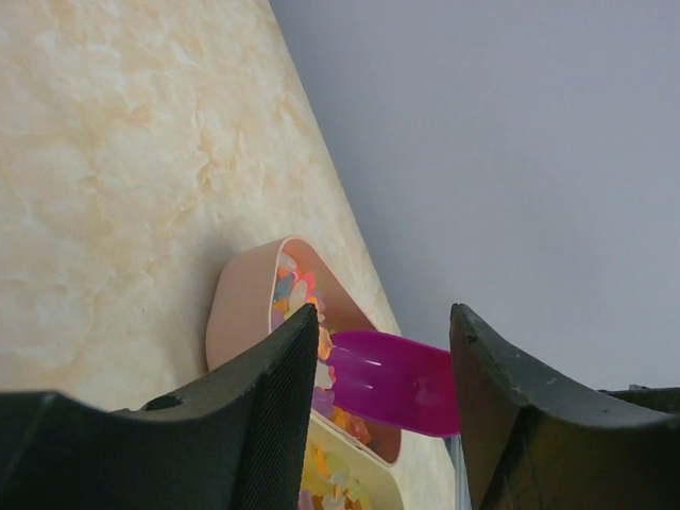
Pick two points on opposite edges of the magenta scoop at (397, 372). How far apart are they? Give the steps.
Physical size ≈ 5.5 cm
Opposite edges: (384, 422), (407, 339)
Size in the image = √((407 - 384)² + (422 - 339)²) = 86 px
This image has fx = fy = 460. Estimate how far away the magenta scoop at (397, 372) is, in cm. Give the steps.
Depth = focal length · physical size / size in the image = 460 · 5.5 / 86 = 29.4 cm
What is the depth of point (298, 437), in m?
0.108
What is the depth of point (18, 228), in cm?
15.8
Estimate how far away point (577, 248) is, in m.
0.577
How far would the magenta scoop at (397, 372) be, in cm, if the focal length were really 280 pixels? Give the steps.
Depth = focal length · physical size / size in the image = 280 · 5.5 / 86 = 17.9 cm
